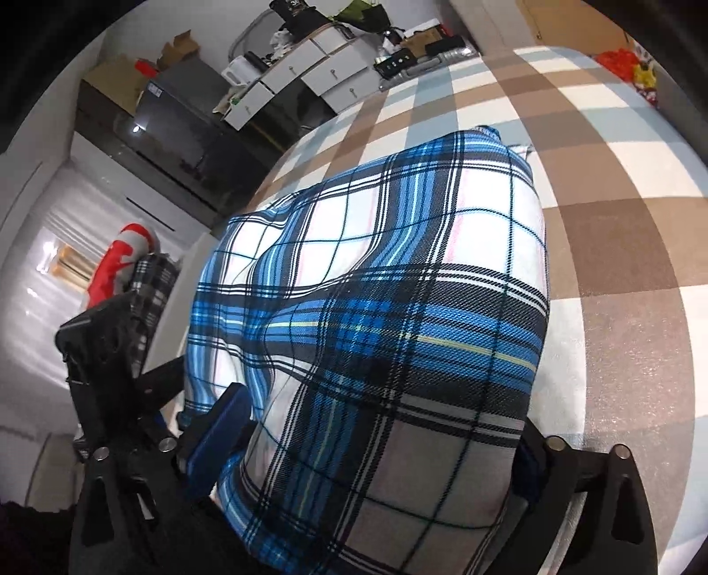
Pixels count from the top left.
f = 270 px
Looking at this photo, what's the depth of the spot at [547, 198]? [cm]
The spot at [547, 198] sits about 14.7 cm away.
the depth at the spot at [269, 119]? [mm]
Looks like 1486 mm.
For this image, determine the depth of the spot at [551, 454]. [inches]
It's about 2.4 in away.
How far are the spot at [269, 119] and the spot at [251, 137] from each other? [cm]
It's about 17.9 cm.
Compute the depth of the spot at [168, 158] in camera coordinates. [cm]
157.6 cm from the camera.
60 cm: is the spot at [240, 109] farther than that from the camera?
Yes
